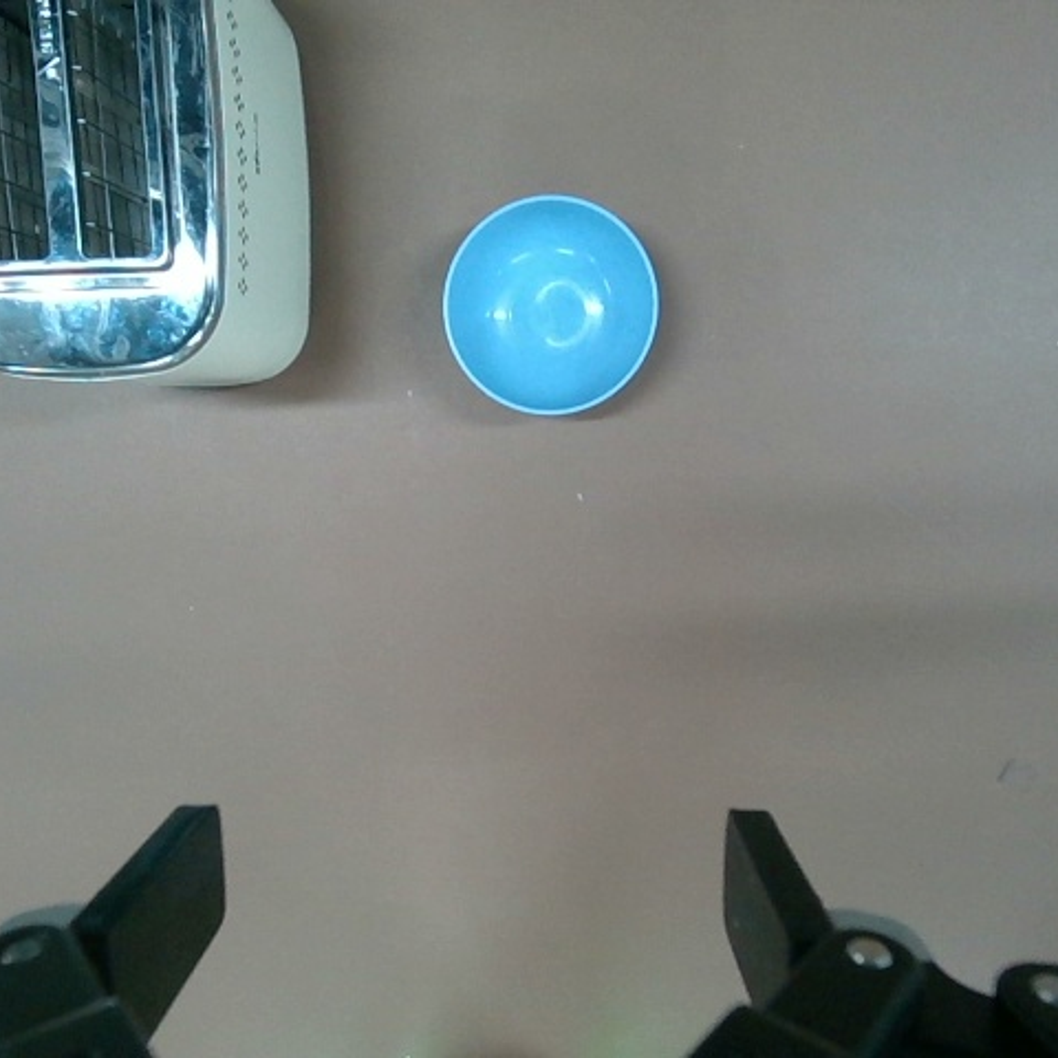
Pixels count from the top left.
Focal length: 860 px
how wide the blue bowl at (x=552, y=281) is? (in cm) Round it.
roughly 14 centimetres

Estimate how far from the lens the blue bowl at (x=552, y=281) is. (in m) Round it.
roughly 0.57 metres

